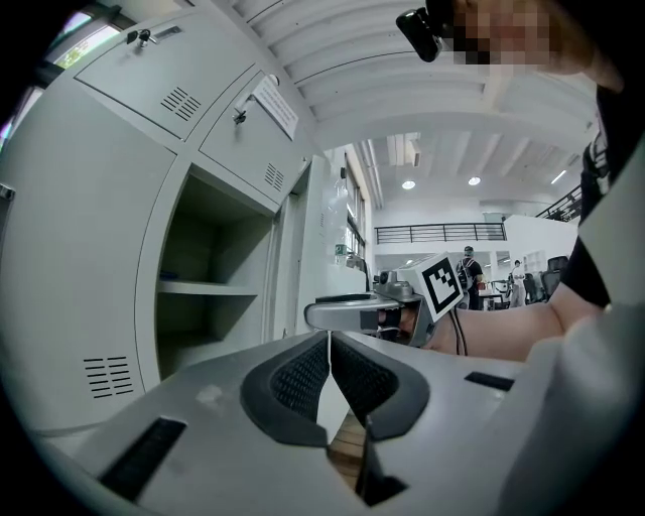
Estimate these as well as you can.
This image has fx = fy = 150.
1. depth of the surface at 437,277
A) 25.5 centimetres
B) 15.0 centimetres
B) 15.0 centimetres
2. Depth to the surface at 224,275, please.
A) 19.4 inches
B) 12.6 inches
A) 19.4 inches
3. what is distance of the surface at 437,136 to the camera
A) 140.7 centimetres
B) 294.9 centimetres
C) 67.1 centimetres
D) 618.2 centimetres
B) 294.9 centimetres
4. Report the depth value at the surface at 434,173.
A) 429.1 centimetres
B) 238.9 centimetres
A) 429.1 centimetres
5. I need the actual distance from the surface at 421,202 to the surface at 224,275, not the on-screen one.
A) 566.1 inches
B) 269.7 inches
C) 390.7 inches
B) 269.7 inches
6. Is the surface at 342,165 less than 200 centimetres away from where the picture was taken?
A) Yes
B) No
B) No
